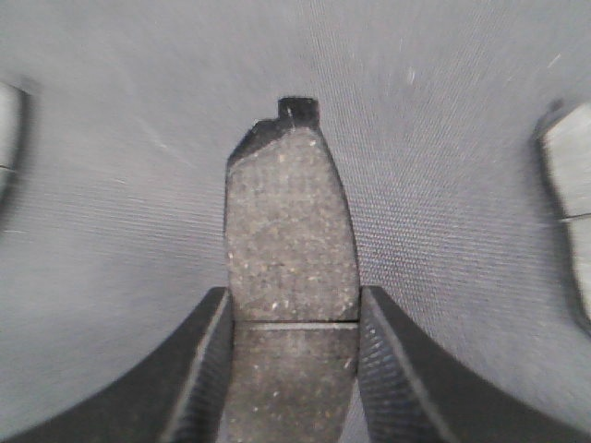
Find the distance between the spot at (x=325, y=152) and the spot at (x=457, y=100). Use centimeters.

My estimate is 12.3 cm.

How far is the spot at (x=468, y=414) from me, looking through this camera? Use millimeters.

66 mm, roughly.

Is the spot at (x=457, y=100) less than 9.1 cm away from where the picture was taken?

No.

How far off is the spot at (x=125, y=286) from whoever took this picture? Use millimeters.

Looks like 240 mm.

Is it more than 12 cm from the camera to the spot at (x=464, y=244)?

Yes.

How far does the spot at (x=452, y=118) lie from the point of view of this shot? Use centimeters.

It's 21.5 cm away.

